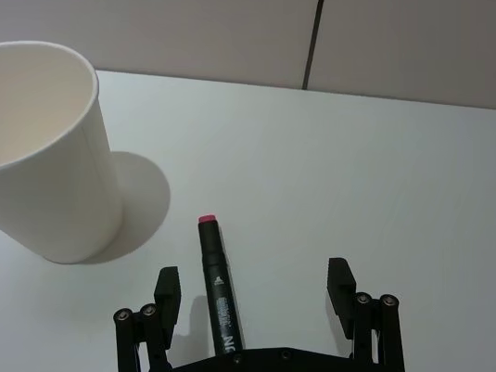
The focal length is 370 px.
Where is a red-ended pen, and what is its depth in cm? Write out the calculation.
Pixel: (220, 289)
Opposite edges: (206, 286), (231, 282)
Size in pixels = sqrt((231 - 206)^2 + (286 - 282)^2) = 25 px
Real size: about 1.5 cm
Distance from the camera = focal length * real size / size in pixels = 370 * 1.5 / 25 = 22.2 cm
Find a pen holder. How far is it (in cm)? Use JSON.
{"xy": [30, 156], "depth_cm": 15.1}
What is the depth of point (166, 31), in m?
0.318
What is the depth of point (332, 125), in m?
0.331
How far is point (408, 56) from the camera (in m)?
0.314
